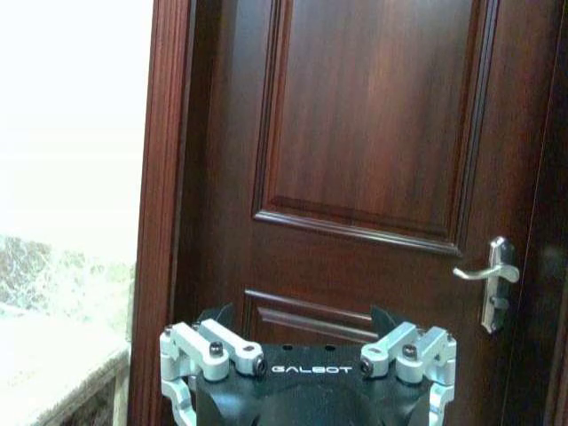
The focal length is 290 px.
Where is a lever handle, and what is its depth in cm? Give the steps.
Position in the image: (506, 271)
Opposite edges: (453, 269), (519, 273)
Span in the image = √((519 − 453)² + (273 − 269)²) = 66 px
Physical span ≈ 11.5 cm
Distance from the camera = focal length × physical span ÷ span in the image = 290 × 11.5 ÷ 66 = 50.5 cm
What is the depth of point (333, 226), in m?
0.603
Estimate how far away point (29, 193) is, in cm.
58.3
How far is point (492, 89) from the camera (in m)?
0.562
